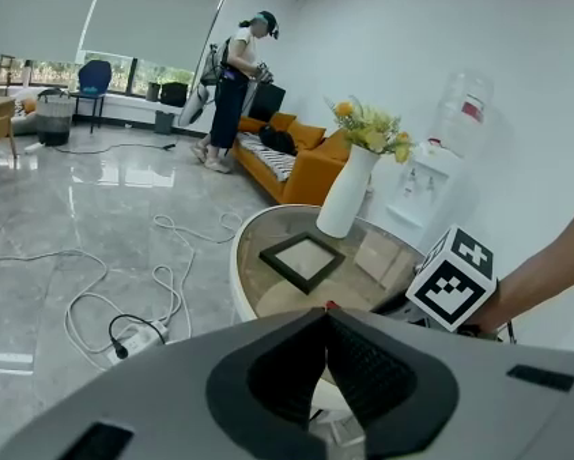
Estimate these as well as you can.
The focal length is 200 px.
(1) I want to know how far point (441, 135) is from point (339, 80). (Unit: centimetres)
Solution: Around 132.4 cm
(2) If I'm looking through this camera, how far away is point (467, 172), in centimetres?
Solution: Around 88.6 cm
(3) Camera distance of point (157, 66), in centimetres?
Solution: Around 215.9 cm
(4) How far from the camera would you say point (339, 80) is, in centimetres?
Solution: Around 165.0 cm
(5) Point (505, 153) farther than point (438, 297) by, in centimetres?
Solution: Around 52.1 cm
